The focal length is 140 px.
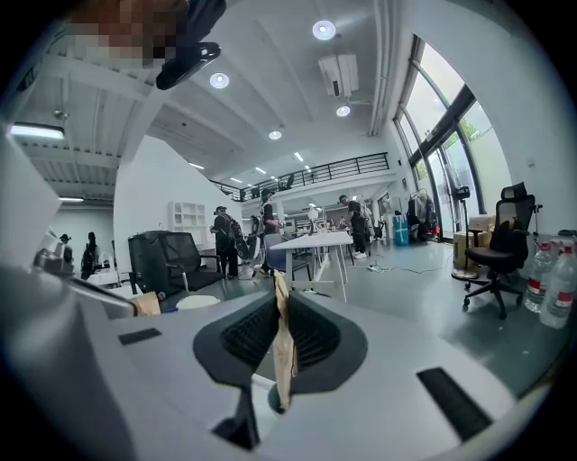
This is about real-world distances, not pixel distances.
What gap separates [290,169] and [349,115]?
4153 mm

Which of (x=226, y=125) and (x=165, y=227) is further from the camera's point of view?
(x=226, y=125)

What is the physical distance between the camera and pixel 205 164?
751.1 centimetres

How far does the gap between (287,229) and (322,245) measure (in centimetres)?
354.3

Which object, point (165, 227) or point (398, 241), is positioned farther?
point (398, 241)

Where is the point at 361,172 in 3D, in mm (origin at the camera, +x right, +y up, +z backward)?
(3142, 2319, -5123)

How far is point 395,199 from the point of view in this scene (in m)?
4.452

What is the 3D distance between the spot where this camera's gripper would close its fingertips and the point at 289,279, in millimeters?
977

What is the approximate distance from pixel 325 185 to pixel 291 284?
5340 millimetres

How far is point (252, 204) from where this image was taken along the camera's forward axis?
7.341 meters

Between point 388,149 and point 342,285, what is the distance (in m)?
6.098

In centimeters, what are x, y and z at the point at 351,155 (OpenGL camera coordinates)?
(282.7, 315.8, -525.4)

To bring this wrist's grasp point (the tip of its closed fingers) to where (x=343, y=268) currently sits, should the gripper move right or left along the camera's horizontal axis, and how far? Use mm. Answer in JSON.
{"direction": "right", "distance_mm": 800}

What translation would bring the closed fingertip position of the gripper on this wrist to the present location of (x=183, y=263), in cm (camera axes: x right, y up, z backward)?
(-117.5, -36.3, -121.5)

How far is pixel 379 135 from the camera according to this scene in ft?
15.171

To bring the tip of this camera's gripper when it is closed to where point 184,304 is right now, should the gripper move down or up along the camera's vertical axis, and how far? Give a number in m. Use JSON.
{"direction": "down", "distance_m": 0.490}

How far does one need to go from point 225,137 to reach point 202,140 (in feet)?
4.263

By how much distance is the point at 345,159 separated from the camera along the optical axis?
5.236m

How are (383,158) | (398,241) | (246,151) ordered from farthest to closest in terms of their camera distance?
(246,151) > (383,158) > (398,241)

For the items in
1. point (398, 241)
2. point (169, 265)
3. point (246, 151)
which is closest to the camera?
point (169, 265)

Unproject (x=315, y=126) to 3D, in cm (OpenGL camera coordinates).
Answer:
(135.6, 465.8, -539.2)

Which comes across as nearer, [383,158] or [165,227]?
[165,227]

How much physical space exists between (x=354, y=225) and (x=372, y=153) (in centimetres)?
424.6

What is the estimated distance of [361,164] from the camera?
5072 millimetres

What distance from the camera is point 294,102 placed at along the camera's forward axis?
14.176 feet

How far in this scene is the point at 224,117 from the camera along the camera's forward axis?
4652mm

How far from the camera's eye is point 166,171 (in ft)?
8.751
